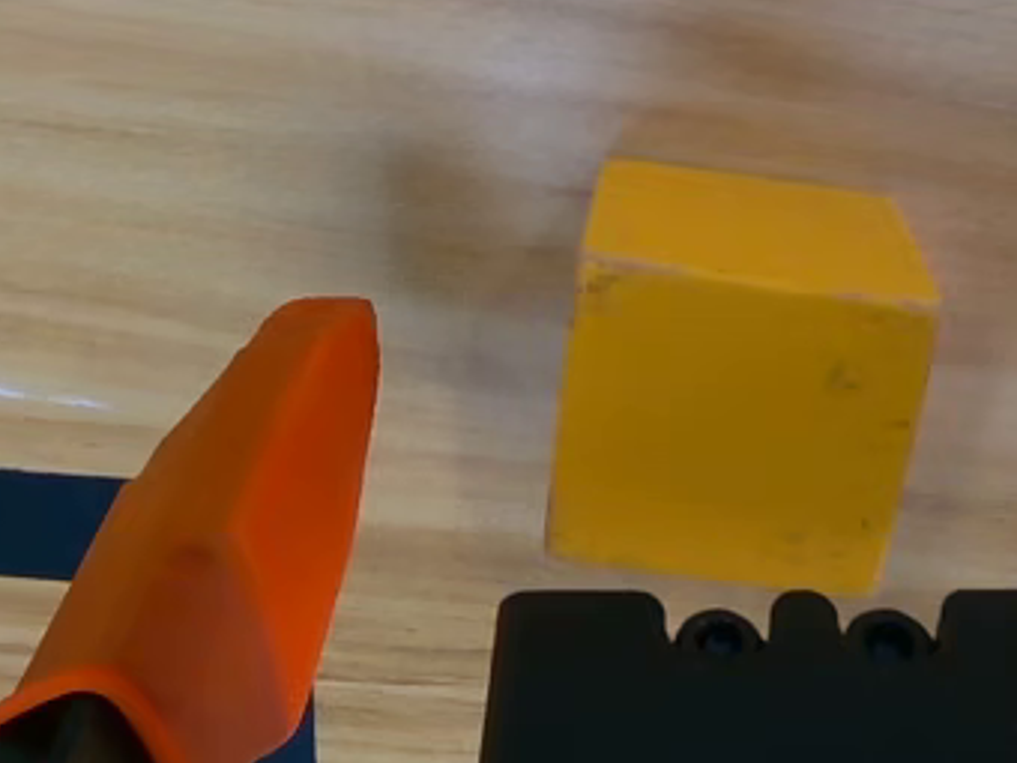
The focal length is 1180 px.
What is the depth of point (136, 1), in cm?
15.6
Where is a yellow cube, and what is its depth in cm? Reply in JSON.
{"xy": [752, 333], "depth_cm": 12.8}
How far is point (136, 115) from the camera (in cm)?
16.1
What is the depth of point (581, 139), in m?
0.16
